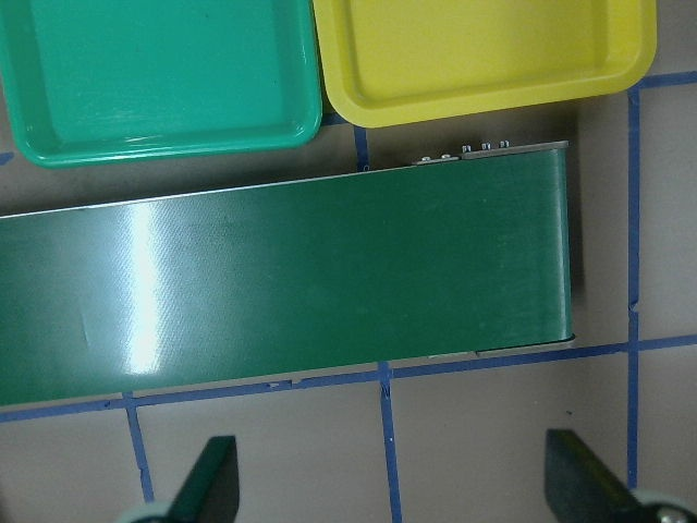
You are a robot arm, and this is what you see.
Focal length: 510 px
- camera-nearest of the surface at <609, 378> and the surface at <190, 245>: The surface at <190, 245>.
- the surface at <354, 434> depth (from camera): 49 cm.
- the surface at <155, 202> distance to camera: 38 cm.
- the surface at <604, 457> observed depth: 50 cm.
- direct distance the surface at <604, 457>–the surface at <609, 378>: 8 cm.
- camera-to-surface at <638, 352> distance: 48 cm.
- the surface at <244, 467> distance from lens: 50 cm.
